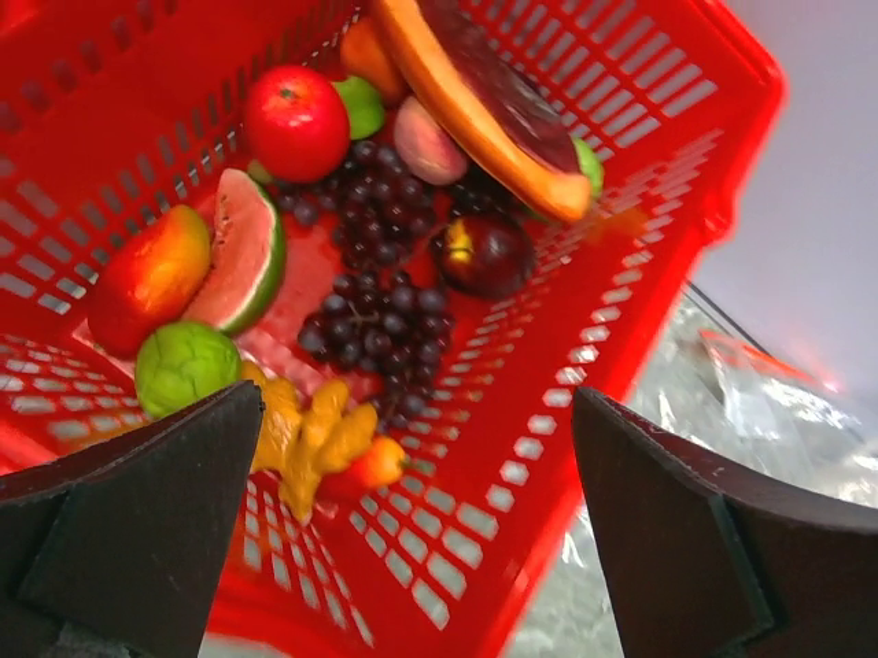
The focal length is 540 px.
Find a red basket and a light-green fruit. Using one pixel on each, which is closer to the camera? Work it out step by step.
Red basket: at (124, 92), depth: about 27.8 cm
Light-green fruit: at (187, 359), depth: about 35.0 cm
Comparison: 27.8 < 35.0
Closer: red basket
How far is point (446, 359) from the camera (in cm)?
47.5
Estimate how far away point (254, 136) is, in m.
0.380
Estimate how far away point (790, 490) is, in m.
0.079
